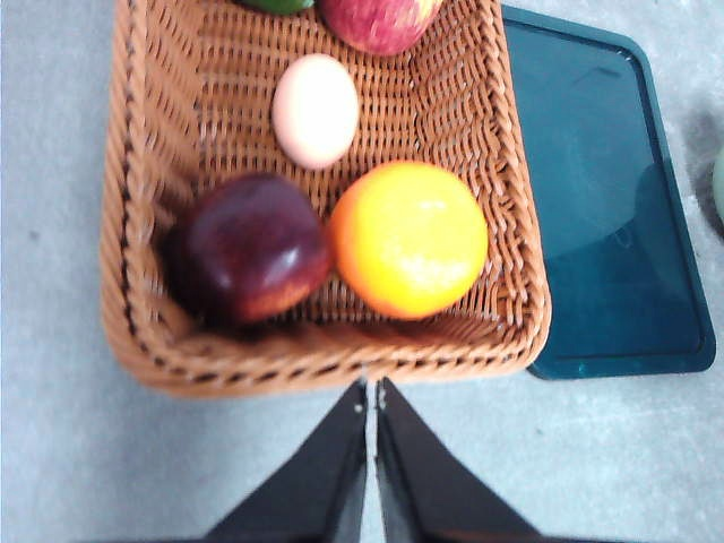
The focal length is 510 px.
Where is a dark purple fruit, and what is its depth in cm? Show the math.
Position in the image: (247, 255)
Opposite edges: (176, 294), (313, 211)
Size in the image = √((313 - 176)² + (294 - 211)²) = 160 px
Actual size ≈ 6.8 cm
Distance from the camera = focal length · actual size / size in the image = 510 · 6.8 / 160 = 21.7 cm
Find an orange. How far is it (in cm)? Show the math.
Position in the image: (408, 229)
Opposite edges: (355, 183), (465, 292)
Size in the image = √((465 - 355)² + (292 - 183)²) = 155 px
Actual size ≈ 7.4 cm
Distance from the camera = focal length · actual size / size in the image = 510 · 7.4 / 155 = 24.3 cm
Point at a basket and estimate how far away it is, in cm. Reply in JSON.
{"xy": [199, 65], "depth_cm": 27.9}
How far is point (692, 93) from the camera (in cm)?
45.2
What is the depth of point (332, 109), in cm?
25.8
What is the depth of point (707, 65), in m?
0.472
